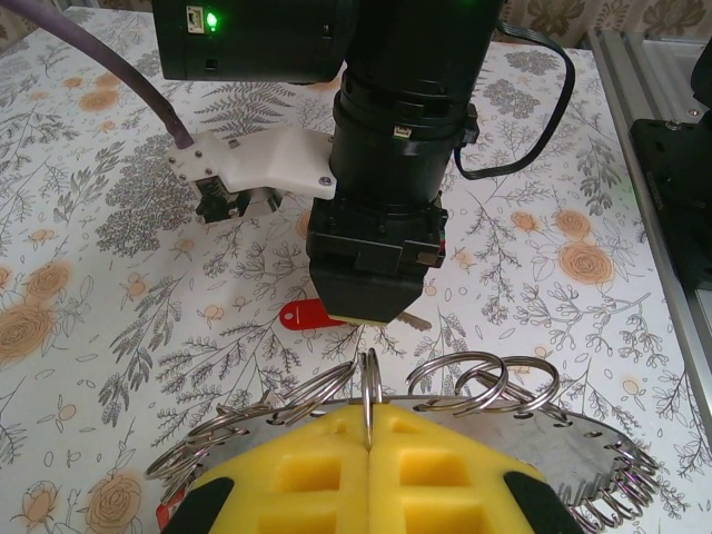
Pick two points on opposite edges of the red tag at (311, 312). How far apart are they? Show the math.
Actual span: about 2.1 cm
Edges: (310, 299), (313, 329)
Span in pixels = sqrt((313 - 310)^2 + (329 - 299)^2) = 30 px
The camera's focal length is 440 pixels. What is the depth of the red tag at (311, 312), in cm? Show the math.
Distance = focal length * actual span / span in pixels = 440 * 2.1 / 30 = 30.8 cm
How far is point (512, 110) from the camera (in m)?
0.445
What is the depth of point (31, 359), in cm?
27.3
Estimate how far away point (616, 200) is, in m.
0.363
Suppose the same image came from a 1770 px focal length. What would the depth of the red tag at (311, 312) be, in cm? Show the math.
Distance = focal length * actual span / span in pixels = 1770 * 2.1 / 30 = 123.9 cm
